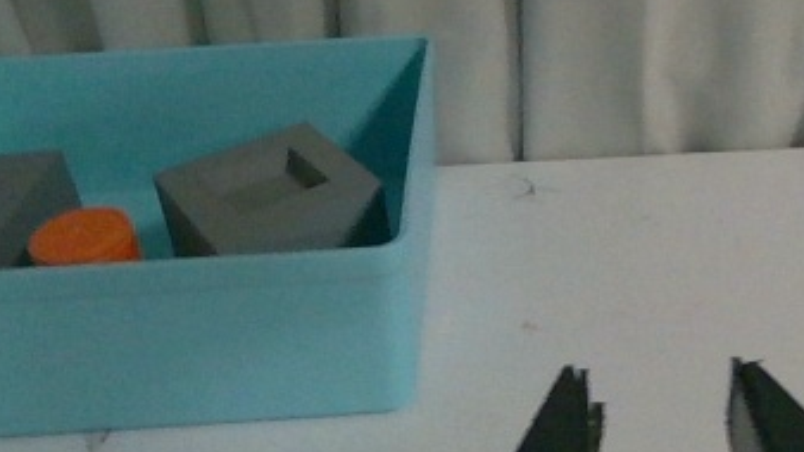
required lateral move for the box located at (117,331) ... left
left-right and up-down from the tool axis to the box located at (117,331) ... left by 198 millimetres, down by 201 millimetres
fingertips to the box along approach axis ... 250 millimetres
